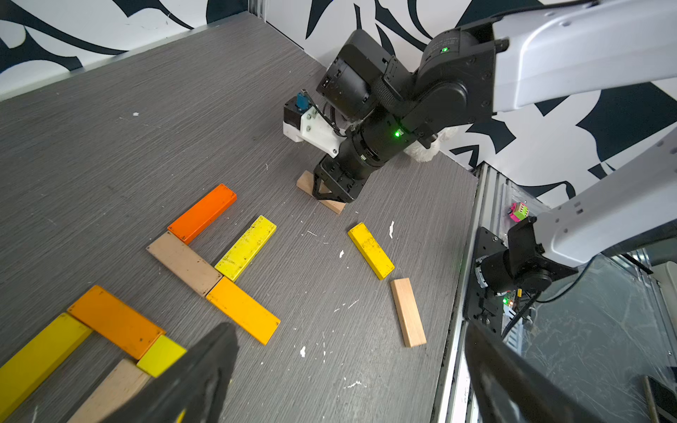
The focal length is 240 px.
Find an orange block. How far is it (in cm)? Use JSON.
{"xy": [99, 310], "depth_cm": 24.7}
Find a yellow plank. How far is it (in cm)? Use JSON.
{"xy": [360, 235], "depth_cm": 39.8}
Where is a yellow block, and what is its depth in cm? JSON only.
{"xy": [236, 260], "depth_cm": 31.5}
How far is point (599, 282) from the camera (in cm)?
57.0
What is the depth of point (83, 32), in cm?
38.6
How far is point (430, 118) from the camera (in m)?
0.221
